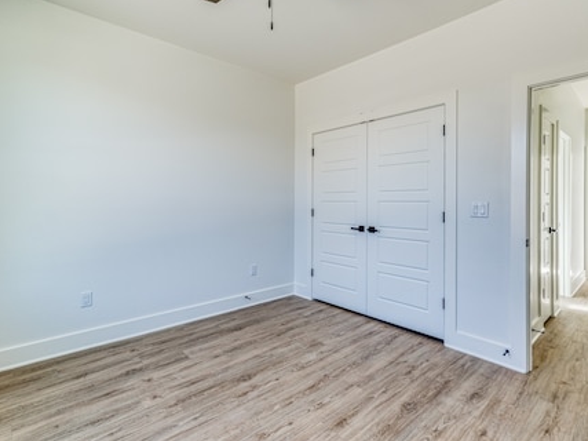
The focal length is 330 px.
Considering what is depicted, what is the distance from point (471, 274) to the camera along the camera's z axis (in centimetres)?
277

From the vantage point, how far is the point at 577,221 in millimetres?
4923

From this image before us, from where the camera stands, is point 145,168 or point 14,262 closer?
point 14,262

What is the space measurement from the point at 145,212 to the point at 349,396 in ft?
7.66

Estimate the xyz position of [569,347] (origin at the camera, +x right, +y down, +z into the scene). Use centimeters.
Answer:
(241, 111, 296)

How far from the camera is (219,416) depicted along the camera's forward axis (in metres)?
1.96

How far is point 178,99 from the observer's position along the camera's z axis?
3.24 metres

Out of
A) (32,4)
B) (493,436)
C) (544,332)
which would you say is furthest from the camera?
(544,332)

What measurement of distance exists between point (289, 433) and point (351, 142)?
9.35 ft

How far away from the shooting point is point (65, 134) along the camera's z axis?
259 cm

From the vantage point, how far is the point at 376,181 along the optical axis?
3.46m

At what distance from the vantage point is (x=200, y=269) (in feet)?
11.4

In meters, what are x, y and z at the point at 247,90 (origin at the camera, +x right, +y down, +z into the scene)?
(-0.56, -1.55, 3.81)

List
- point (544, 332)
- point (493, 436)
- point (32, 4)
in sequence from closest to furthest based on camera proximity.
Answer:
point (493, 436) → point (32, 4) → point (544, 332)

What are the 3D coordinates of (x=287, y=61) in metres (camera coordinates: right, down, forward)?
(-0.08, -1.77, 3.57)

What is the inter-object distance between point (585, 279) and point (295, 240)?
480 centimetres

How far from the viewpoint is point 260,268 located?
4.03 metres

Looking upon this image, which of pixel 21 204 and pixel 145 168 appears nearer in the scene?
pixel 21 204

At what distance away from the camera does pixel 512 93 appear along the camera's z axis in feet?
8.11

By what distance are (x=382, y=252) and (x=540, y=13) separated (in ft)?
7.52

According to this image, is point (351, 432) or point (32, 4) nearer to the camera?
point (351, 432)

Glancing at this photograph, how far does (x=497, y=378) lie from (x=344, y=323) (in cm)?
139

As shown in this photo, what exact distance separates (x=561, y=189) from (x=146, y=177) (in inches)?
194
